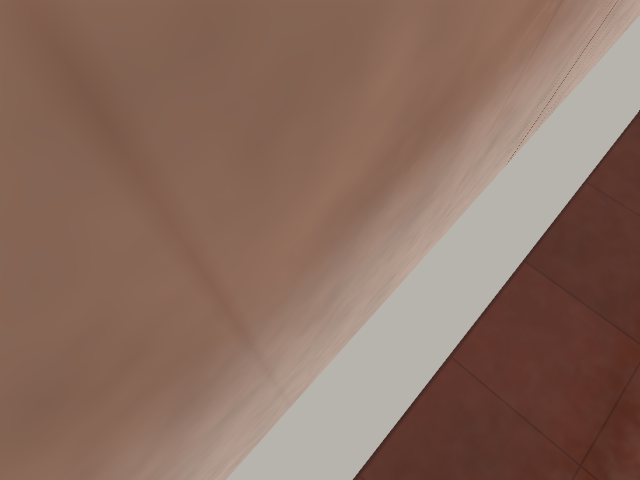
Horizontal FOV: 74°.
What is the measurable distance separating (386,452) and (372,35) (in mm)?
825

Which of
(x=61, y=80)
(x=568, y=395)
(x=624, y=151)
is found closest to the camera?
(x=61, y=80)

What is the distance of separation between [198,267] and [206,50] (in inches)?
3.86

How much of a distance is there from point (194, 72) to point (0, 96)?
0.046 m

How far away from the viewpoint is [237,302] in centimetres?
24.8

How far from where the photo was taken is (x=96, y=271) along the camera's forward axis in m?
0.135

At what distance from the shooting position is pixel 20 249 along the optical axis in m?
0.107

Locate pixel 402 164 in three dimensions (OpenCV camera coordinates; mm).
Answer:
(64, -59, 331)

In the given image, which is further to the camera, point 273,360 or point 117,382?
point 273,360

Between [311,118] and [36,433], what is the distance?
0.552 feet

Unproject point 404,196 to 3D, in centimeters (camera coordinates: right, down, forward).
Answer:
(8.1, -4.2, 41.1)

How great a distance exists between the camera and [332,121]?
0.193 metres

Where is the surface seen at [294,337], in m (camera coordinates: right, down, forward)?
(-0.026, 0.101, 0.440)

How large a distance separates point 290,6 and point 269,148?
5.4 centimetres

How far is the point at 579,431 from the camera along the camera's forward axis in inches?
33.20

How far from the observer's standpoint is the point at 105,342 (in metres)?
0.166

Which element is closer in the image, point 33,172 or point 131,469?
point 33,172

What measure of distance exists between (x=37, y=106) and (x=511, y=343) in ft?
3.236

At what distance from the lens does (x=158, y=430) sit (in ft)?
0.949

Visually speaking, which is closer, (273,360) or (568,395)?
(273,360)

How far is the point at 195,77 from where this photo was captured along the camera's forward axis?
0.115 meters

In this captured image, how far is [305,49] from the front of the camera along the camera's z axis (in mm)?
144

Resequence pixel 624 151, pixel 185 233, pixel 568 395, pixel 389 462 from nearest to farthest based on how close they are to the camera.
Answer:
pixel 185 233
pixel 389 462
pixel 568 395
pixel 624 151
